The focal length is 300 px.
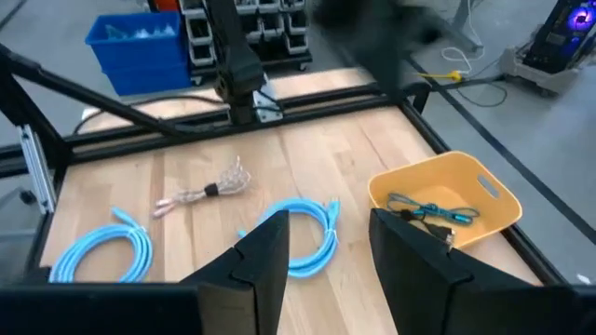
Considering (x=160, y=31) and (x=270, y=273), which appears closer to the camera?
(x=270, y=273)

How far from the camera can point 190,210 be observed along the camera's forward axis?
1.724ft

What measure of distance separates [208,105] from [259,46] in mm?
1724

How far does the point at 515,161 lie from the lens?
71.12 inches

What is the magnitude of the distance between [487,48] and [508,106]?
2.839 feet

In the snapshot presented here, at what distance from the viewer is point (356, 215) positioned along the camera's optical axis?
52.0 cm

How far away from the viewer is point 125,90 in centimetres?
215.2

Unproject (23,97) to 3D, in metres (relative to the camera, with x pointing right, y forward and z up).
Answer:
(-0.447, 0.483, 0.117)

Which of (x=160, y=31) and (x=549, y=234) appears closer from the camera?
(x=549, y=234)

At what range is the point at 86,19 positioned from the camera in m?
3.016

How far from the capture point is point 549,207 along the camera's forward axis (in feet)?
5.193

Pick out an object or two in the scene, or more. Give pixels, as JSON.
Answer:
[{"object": "dark USB cable", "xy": [430, 213]}]

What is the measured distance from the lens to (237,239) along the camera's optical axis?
489mm

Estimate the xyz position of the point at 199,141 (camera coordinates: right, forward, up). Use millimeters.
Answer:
(-212, 641, 59)

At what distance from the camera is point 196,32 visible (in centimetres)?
207.1

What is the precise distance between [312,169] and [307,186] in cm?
4.2

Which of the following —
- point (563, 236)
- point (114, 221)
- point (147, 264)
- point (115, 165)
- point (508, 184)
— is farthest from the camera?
point (508, 184)

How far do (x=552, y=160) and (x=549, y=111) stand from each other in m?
0.550
